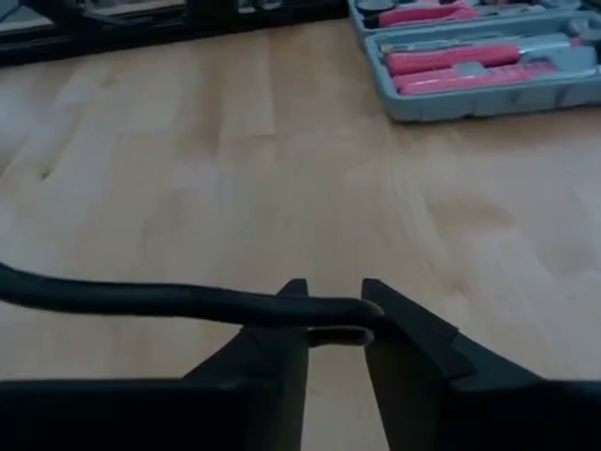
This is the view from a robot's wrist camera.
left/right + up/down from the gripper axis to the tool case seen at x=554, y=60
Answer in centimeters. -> Right by 18.6 centimetres; up by 6.7 centimetres.
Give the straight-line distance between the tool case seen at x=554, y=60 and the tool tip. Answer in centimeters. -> Approximately 31.1 centimetres.
